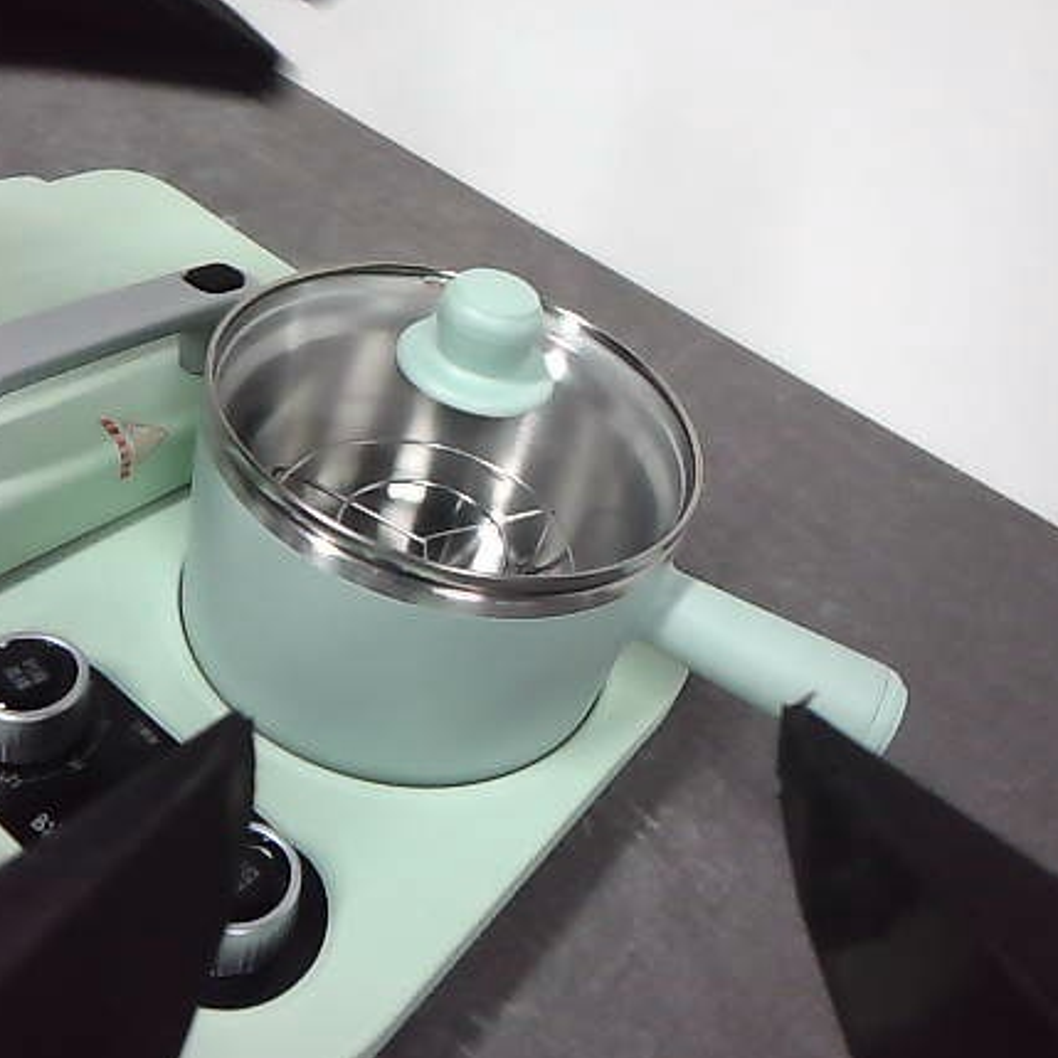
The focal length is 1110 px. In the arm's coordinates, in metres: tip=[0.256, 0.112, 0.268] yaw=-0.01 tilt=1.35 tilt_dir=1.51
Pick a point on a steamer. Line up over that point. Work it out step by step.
Steamer: at (430, 617)
Where the gripper would land: below the picture
Error right in the picture ≈ 0.002 m
Error up in the picture ≈ 0.139 m
Picture right, in the arm's axes = (cos(yaw), sin(yaw)) = (cos(-0.01), sin(-0.01)) = (1.000, -0.010)
Picture up, in the arm's axes = (-sin(yaw), cos(yaw)) = (0.010, 1.000)
Move = error right · picture right + error up · picture up = 0.002 · (1.000, -0.010) + 0.139 · (0.010, 1.000) = (0.003, 0.139) m
New position = tip + move = (0.256, 0.112) + (0.003, 0.139) = (0.259, 0.251) m
Length of the move = √(0.003² + 0.139²) = 0.139 m
Already lined up (within 0.02 m)? 0.139 ≥ 0.02, so no
